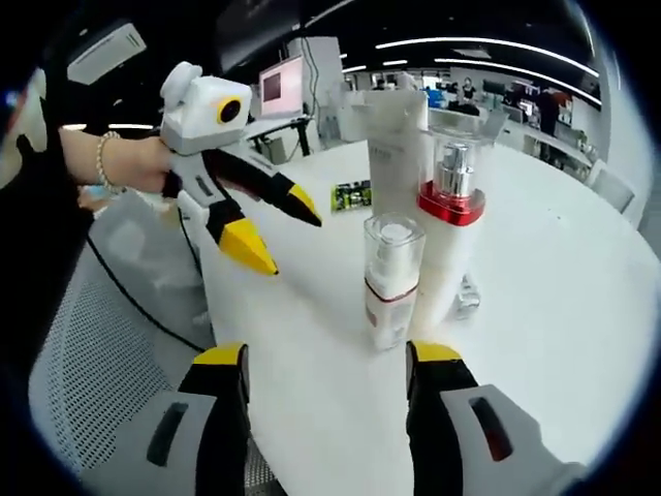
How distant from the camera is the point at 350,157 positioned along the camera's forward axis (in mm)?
608

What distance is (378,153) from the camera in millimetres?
144

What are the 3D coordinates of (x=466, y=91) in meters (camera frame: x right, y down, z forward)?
(3.141, -3.571, 3.184)

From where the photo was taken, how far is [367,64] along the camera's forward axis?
3.868 meters

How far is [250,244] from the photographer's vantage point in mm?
149

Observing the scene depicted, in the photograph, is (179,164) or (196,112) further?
(179,164)

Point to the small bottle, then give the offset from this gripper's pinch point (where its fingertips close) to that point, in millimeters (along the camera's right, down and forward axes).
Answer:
(392, 281), offset (25, -38, -12)

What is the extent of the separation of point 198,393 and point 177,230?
1.215 feet

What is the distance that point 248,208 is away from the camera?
0.448m

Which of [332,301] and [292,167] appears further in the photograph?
[292,167]

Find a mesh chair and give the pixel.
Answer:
(93,351)

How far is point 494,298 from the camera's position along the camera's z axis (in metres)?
0.186

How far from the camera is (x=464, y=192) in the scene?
0.102 m

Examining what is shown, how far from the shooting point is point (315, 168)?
0.570 meters

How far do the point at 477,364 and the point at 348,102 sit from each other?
159.48 inches

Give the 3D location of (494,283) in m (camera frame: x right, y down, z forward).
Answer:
(0.195, 0.039, 0.199)

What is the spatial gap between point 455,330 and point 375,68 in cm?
595.8

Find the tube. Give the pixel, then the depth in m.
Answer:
(398,155), 0.129 m

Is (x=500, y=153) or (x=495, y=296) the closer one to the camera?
(x=495, y=296)

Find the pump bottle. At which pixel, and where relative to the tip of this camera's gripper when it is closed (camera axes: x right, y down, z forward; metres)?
(449, 238), offset (0.060, -0.062, -0.015)

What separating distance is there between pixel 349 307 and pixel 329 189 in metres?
0.293
